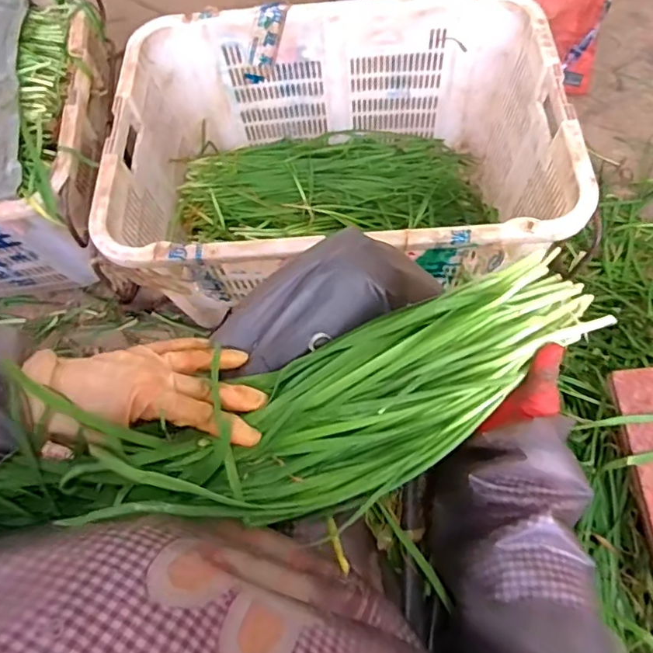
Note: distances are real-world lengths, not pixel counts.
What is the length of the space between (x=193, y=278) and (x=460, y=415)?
463mm

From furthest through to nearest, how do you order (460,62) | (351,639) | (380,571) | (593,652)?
(460,62) → (380,571) → (593,652) → (351,639)

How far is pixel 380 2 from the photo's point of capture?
0.833 metres

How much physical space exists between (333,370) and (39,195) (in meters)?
0.554

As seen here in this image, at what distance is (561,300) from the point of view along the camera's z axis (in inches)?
16.81

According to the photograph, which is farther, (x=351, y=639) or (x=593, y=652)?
(x=593, y=652)

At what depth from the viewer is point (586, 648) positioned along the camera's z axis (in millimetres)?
370

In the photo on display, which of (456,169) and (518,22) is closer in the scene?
(518,22)

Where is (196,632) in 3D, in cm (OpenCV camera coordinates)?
(-5.9, 13.8, 25.9)

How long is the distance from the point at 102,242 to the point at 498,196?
747 millimetres

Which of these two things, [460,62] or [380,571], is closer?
[380,571]

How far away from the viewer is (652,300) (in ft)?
3.207

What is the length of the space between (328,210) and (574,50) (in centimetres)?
71.7

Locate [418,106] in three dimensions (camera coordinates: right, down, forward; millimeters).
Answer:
(189, -458, 1056)

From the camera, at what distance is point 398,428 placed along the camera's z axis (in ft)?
1.424

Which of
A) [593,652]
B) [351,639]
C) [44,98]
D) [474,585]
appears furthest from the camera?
[44,98]

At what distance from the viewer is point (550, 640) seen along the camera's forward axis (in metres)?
0.365

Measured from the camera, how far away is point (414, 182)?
1053 millimetres

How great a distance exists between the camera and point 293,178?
3.329 feet

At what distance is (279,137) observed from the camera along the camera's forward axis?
3.658 feet

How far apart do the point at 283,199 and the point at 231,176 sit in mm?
117

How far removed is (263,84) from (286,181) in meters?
0.190

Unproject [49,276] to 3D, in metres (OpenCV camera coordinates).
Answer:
(-0.521, -0.100, 1.003)
